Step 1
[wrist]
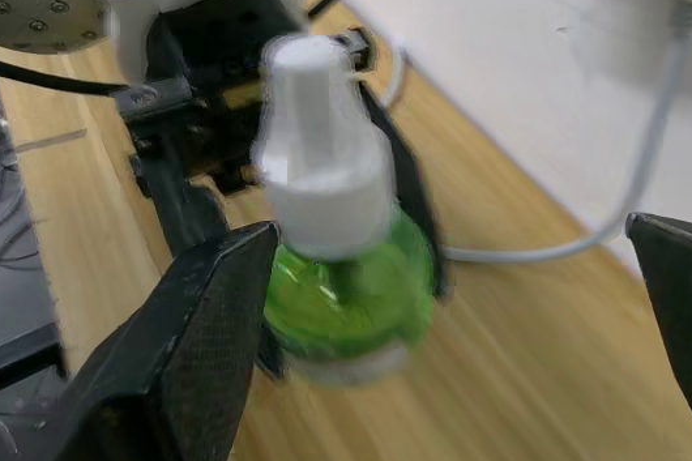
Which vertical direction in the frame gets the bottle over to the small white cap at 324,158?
up
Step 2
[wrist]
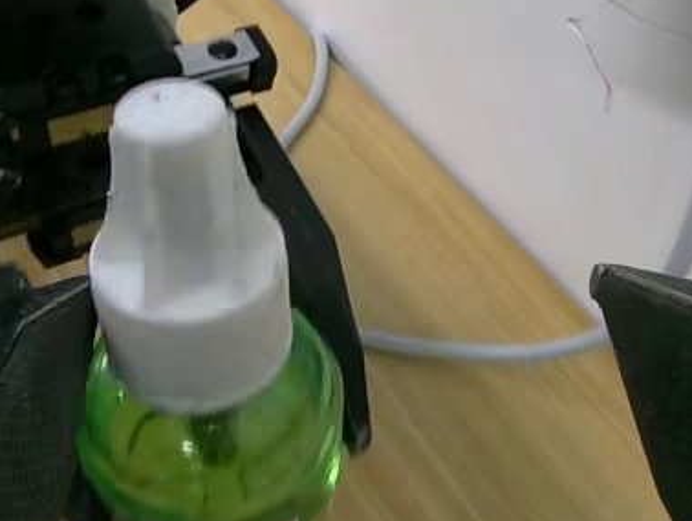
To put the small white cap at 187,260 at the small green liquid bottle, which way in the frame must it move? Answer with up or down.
down
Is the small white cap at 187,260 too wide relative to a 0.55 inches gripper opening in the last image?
yes
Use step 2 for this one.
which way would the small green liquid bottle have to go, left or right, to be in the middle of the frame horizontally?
right
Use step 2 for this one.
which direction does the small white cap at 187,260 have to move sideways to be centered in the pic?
right
